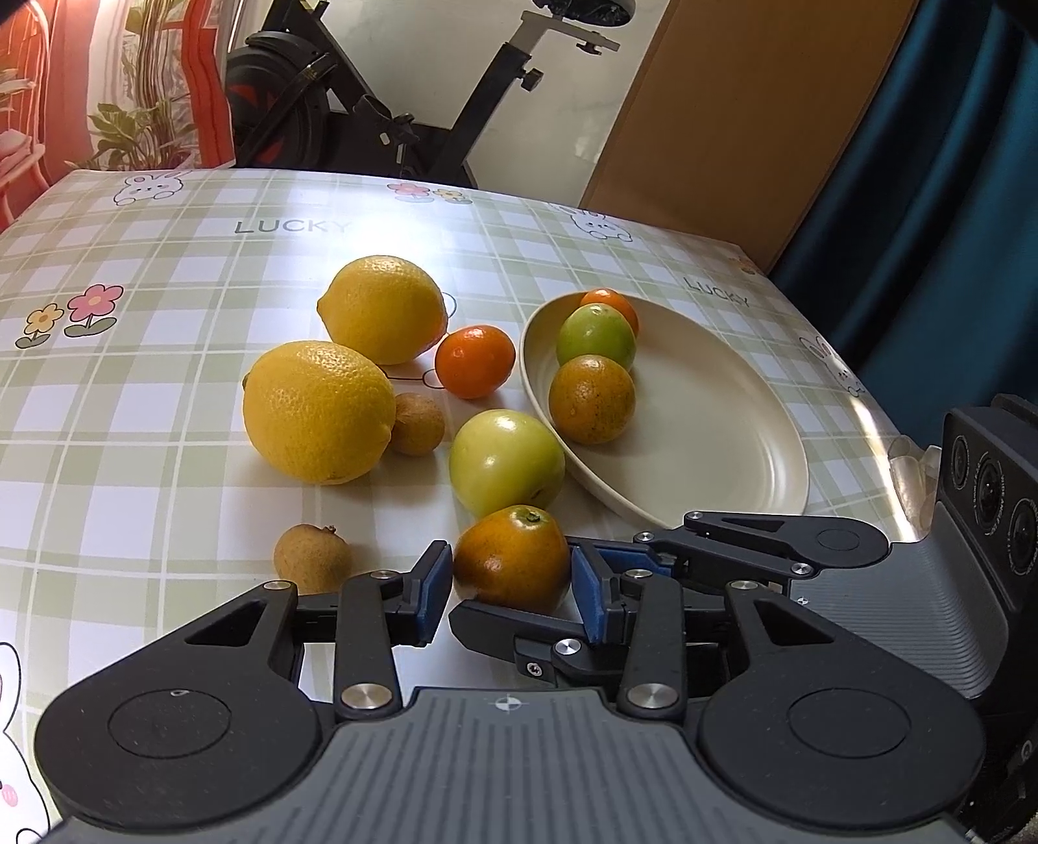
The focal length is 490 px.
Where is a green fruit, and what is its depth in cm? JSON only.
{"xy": [596, 329], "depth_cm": 25.5}
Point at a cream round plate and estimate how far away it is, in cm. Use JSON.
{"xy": [708, 437], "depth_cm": 29.0}
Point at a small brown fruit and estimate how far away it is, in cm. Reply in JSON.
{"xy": [311, 558], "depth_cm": 15.1}
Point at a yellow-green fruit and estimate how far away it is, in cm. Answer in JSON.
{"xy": [318, 408], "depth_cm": 16.4}
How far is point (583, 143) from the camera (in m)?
1.18
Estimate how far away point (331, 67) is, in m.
0.80
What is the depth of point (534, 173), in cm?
124.8
